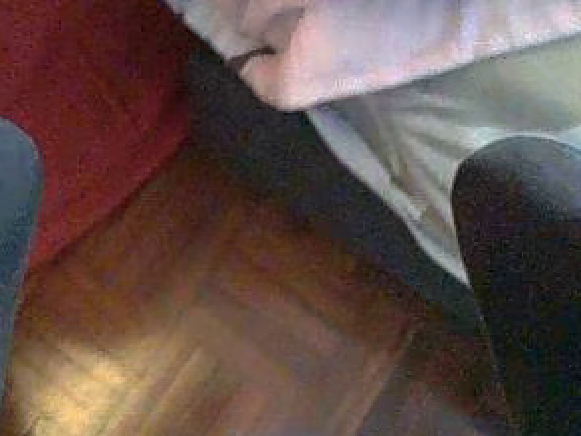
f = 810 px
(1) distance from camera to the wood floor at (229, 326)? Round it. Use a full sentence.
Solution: The photo places the wood floor at (229, 326) at a depth of 0.72 metres.
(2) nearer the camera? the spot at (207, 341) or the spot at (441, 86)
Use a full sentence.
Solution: From the camera's viewpoint, the closer of the spot at (207, 341) and the spot at (441, 86) is the spot at (441, 86).
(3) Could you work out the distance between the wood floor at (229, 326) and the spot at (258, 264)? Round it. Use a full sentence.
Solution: In the real scene, the wood floor at (229, 326) and the spot at (258, 264) are separated by 0.06 metres, point to point.
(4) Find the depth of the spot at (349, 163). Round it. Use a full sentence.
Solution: From where the picture was taken, the spot at (349, 163) is about 0.49 metres away.
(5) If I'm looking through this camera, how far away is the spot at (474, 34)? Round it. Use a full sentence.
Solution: The distance from the camera to the spot at (474, 34) is 0.35 metres.
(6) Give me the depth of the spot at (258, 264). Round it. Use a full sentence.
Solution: The estimated depth of the spot at (258, 264) from the camera is 0.73 metres.
